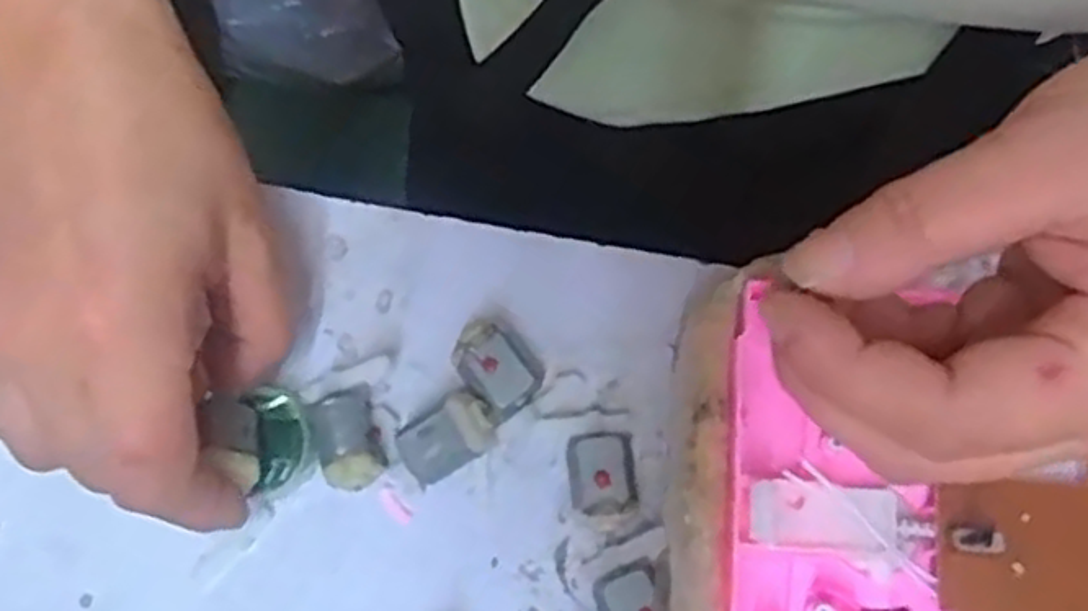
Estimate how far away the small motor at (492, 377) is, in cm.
32.0
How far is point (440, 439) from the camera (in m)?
0.302
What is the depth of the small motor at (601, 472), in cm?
30.9
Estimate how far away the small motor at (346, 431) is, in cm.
31.2
